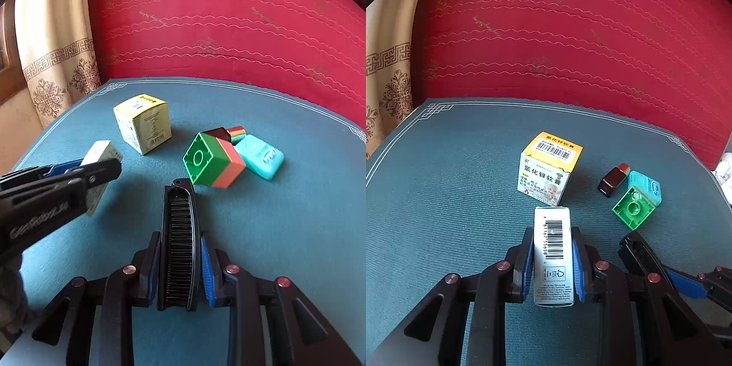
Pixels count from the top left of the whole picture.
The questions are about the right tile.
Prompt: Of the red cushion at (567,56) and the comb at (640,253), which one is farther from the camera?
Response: the red cushion

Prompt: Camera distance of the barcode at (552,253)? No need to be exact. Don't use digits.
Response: four inches

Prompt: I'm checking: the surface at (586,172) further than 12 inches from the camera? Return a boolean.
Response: false

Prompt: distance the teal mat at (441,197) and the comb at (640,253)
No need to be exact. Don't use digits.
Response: eight inches

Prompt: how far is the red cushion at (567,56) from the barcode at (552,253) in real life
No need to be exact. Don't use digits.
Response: eighteen inches

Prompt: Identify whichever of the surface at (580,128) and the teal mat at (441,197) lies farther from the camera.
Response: the surface at (580,128)

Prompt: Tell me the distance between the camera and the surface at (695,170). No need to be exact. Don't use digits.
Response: thirteen inches

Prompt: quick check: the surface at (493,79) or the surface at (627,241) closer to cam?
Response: the surface at (627,241)

